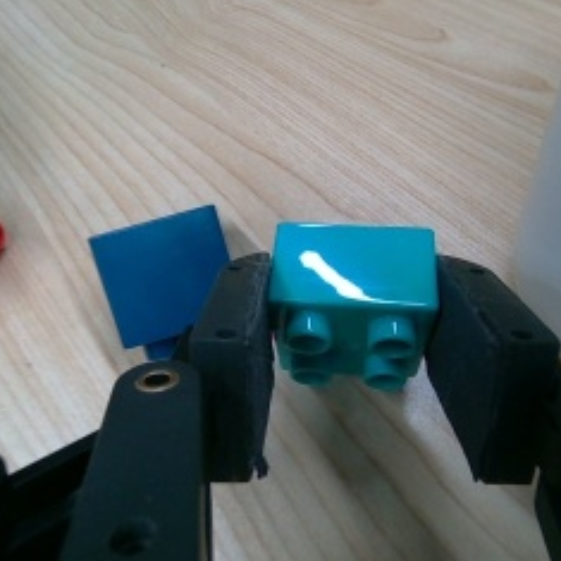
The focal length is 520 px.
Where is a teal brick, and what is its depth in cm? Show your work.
Position in the image: (354, 275)
Opposite edges: (350, 374), (356, 226)
Size in pixels = sqrt((356 - 350)^2 + (374 - 226)^2) = 148 px
Physical size ≈ 2.9 cm
Distance from the camera = focal length * physical size / size in pixels = 520 * 2.9 / 148 = 10.2 cm
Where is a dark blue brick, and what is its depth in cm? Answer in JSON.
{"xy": [161, 270], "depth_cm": 12.6}
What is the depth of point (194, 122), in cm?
19.6
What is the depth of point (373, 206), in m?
0.165
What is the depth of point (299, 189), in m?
0.171
